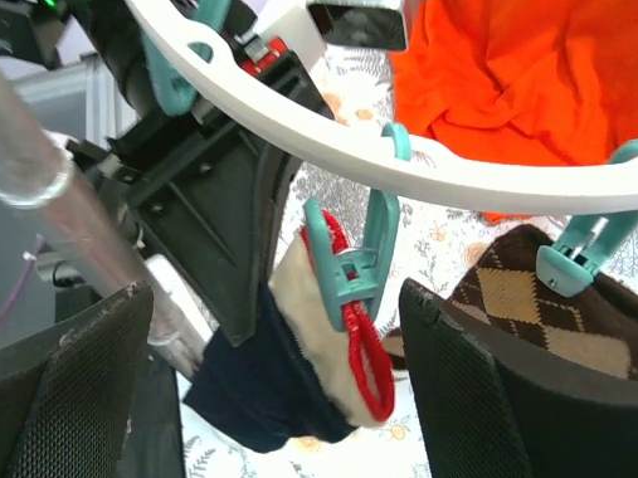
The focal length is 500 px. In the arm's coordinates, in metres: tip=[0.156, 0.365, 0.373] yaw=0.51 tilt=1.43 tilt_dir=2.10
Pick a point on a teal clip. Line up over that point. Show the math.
Teal clip: at (366, 263)
Where the gripper would land: (319, 449)
Gap right in the image ≈ 0.029 m
Gap up in the image ≈ 0.008 m
Image right, in the arm's axes = (cos(yaw), sin(yaw)) = (cos(0.51), sin(0.51)) = (0.873, 0.488)
Image up, in the arm's axes = (-sin(yaw), cos(yaw)) = (-0.488, 0.873)
Move = gap right × image right + gap up × image up = 0.029 × (0.873, 0.488) + 0.008 × (-0.488, 0.873) = (0.021, 0.021) m
Target = tip + move = (0.156, 0.365) + (0.021, 0.021) = (0.177, 0.386) m
Length of the move = √(0.021² + 0.021²) = 0.030 m
Lined up before moving (within 0.02 m)? 0.030 ≥ 0.02, so no
